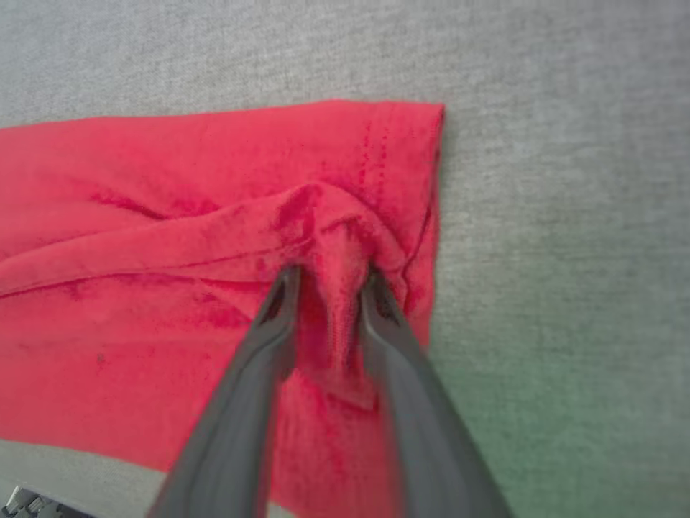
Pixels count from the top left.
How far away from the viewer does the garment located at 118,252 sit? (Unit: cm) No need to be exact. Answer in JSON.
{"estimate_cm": 12}

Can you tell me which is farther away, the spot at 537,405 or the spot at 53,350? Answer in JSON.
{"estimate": "spot at 53,350"}

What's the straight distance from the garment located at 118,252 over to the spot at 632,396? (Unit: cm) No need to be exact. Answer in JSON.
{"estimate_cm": 15}

